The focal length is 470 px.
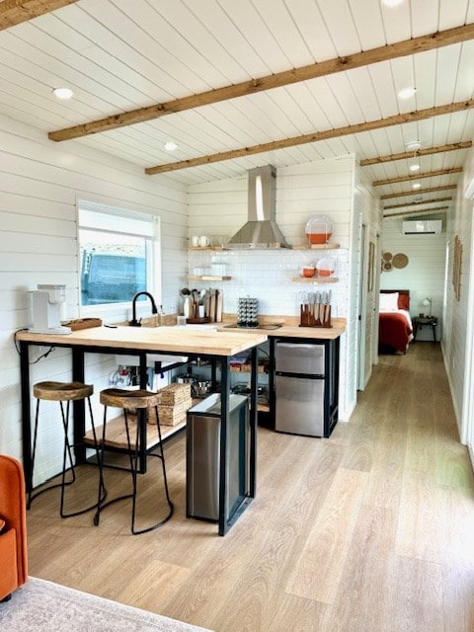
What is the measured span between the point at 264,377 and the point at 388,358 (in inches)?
162

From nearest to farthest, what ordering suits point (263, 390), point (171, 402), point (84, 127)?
point (84, 127)
point (171, 402)
point (263, 390)

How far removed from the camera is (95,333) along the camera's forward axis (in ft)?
10.6

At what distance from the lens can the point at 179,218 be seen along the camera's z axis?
5.21 m

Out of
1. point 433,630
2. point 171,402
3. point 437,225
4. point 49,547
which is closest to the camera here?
point 433,630

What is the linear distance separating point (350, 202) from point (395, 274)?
21.7 ft

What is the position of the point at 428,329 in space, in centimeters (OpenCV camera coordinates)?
(434, 30, 1065)

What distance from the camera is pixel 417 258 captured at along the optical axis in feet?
34.7

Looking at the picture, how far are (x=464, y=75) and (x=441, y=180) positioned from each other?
3684 millimetres

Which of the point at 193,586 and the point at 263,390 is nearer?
the point at 193,586

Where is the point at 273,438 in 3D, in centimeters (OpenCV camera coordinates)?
(33, 114, 434)

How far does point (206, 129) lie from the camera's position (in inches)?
143

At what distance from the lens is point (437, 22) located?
2.34 meters

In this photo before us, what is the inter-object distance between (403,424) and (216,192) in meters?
3.19

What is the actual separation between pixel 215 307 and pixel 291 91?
8.85 feet

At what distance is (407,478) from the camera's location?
3.49 meters

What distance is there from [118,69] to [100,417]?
8.74ft

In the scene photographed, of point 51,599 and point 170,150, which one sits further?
point 170,150

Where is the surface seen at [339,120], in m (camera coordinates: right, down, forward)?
(0.81, -1.54, 3.71)

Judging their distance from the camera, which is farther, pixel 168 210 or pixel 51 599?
pixel 168 210

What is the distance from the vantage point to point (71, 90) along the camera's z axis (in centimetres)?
264

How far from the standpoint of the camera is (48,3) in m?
1.70

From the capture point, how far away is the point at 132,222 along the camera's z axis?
4469 mm
